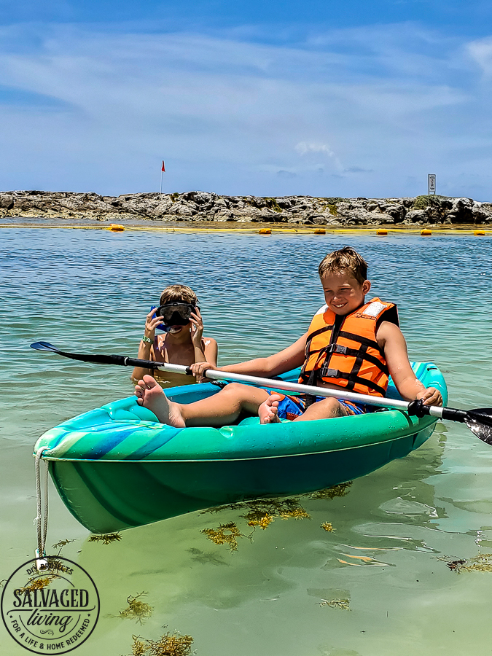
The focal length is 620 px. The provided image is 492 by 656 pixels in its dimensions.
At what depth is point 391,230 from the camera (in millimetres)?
31672

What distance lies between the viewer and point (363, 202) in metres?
44.2

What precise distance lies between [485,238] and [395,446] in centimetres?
2698

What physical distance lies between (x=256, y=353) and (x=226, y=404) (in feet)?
10.2

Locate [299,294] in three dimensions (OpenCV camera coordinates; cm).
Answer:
(96, -59, 1101)

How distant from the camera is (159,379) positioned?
527cm

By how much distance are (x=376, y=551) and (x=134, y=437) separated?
4.05 ft

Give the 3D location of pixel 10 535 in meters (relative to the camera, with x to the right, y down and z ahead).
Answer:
(-1.11, 0.98, 2.89)

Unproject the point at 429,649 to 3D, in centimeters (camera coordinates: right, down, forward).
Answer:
(66, 115, 220)

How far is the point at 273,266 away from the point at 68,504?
13.2 m

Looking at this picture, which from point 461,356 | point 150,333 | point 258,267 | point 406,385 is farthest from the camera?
point 258,267

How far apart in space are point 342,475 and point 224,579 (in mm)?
928

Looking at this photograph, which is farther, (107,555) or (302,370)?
(302,370)

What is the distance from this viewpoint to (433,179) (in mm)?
48000

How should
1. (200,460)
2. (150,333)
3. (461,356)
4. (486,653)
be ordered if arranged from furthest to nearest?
1. (461,356)
2. (150,333)
3. (200,460)
4. (486,653)

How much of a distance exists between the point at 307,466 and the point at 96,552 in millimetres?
1063

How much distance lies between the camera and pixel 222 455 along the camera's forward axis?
277 cm

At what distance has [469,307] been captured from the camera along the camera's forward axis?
960 centimetres

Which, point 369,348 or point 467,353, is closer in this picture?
point 369,348

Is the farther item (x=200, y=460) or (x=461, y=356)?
(x=461, y=356)

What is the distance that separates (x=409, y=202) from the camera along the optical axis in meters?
44.8

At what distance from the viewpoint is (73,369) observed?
584cm

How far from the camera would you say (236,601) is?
2.46 m
